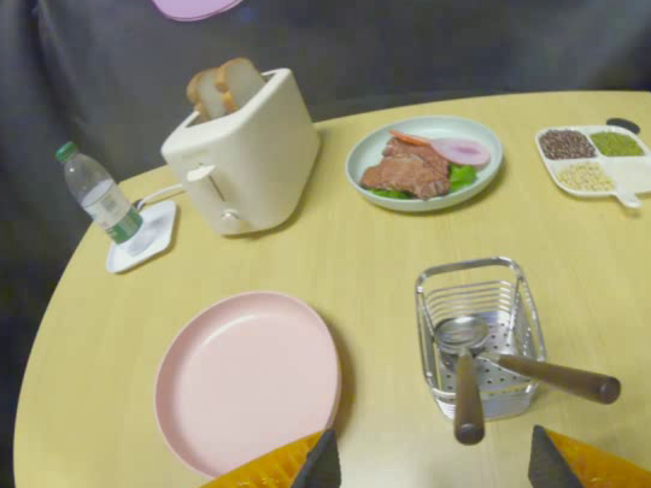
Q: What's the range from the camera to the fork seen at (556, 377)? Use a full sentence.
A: The distance from the camera to the fork seen at (556, 377) is 15.1 centimetres.
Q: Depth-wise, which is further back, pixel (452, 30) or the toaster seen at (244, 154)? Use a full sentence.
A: Measured from the camera, the farther of pixel (452, 30) and the toaster seen at (244, 154) is pixel (452, 30).
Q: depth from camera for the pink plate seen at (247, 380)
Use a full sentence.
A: The pink plate seen at (247, 380) sits 36.8 centimetres from the camera.
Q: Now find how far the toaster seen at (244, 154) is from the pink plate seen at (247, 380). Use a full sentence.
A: The distance of the pink plate seen at (247, 380) from the toaster seen at (244, 154) is about 27.7 centimetres.
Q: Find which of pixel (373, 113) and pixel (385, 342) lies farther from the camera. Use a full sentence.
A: Of pixel (373, 113) and pixel (385, 342), the one sitting further away is pixel (373, 113).
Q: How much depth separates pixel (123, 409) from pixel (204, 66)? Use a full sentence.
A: Pixel (204, 66) sits deeper in the scene than pixel (123, 409), by 33.8 centimetres.
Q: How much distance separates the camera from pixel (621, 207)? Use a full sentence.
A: The distance between the lens and pixel (621, 207) is 37.3 centimetres.
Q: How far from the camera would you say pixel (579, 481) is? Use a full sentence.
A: Pixel (579, 481) appears at a camera distance of 7.4 centimetres.
